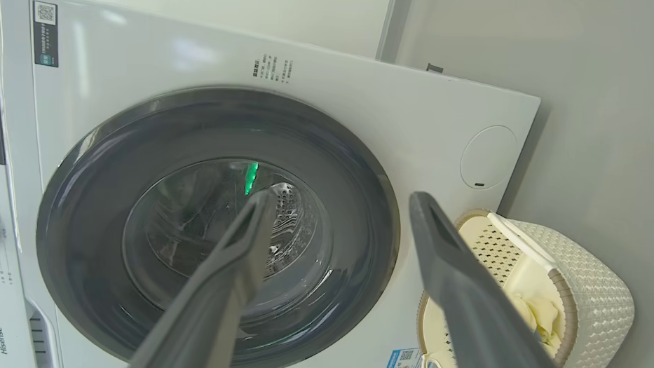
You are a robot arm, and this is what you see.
Query: Between the spot at (x=321, y=273) and the spot at (x=298, y=68), how far is it in millimetres? Roughly is fine.
Result: The vector from the spot at (x=298, y=68) to the spot at (x=321, y=273) has a length of 325 mm.
Query: Find the depth of the small cream perforated plastic basket at (x=594, y=310). Measure in millimetres. Roughly is fine.
Result: The z-distance from the camera to the small cream perforated plastic basket at (x=594, y=310) is 348 mm.
Query: Going by depth from the camera, is the spot at (x=406, y=8) the nearer one relative to the spot at (x=34, y=348)?
Result: no
Query: Is it the spot at (x=321, y=273) or the spot at (x=582, y=338) that's farther from the camera?
Result: Of the spot at (x=321, y=273) and the spot at (x=582, y=338), the more distant from the viewpoint is the spot at (x=321, y=273).
Query: Camera distance of the spot at (x=298, y=68) in millimetres? Roughly is fine.
Result: From where the picture was taken, the spot at (x=298, y=68) is about 434 mm away.
Query: Find the depth of the spot at (x=61, y=212). Measure in millimetres. Roughly is fine.
Result: In this image, the depth of the spot at (x=61, y=212) is roughly 392 mm.
